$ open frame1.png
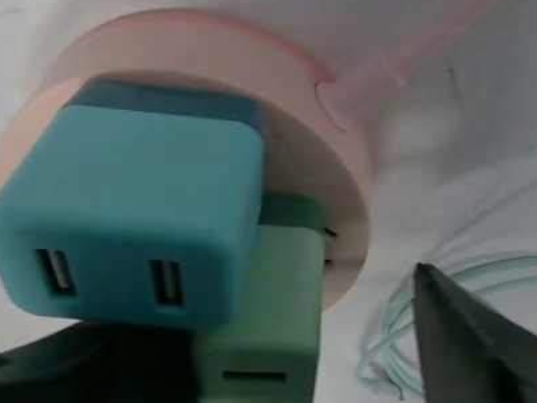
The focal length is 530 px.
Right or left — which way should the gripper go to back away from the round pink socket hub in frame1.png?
right
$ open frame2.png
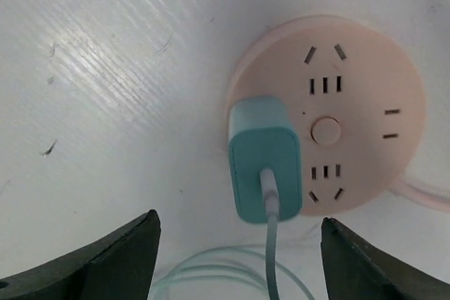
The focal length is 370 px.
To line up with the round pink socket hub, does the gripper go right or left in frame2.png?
right
